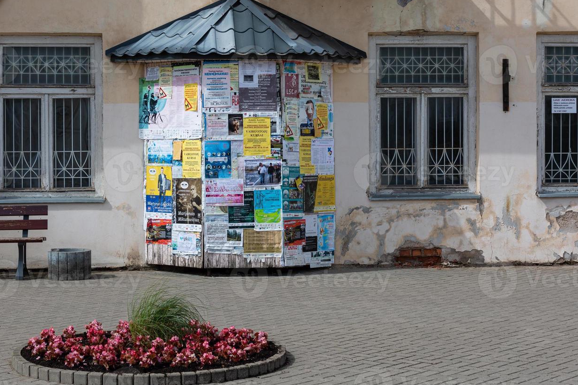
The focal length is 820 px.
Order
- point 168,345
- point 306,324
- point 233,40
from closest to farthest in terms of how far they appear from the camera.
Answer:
point 168,345, point 306,324, point 233,40

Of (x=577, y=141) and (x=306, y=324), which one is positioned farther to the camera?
(x=577, y=141)

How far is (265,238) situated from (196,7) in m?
3.46

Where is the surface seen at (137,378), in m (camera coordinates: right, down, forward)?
(-1.05, 1.28, 5.66)

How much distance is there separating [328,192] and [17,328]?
5175 millimetres

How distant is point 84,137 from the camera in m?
11.7

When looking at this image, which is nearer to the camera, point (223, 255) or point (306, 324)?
point (306, 324)

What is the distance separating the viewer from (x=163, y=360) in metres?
5.86

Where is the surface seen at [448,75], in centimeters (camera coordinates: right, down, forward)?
(235, -173, 1210)

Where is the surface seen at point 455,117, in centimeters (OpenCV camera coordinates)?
(248, -111, 1216)

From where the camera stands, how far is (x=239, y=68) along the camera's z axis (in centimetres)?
1092

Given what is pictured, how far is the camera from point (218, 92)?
430 inches

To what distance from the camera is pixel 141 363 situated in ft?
18.9

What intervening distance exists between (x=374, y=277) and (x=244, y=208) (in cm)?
198

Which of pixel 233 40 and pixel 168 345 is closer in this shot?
pixel 168 345

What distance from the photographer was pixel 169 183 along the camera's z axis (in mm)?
11203

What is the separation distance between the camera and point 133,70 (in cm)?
1151

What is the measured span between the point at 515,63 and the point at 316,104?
120 inches

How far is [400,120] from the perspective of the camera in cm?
1210

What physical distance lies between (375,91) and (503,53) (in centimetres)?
194

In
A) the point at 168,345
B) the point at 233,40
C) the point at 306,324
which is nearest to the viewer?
the point at 168,345

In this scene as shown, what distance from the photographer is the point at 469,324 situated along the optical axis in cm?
791

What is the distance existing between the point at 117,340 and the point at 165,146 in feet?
18.1
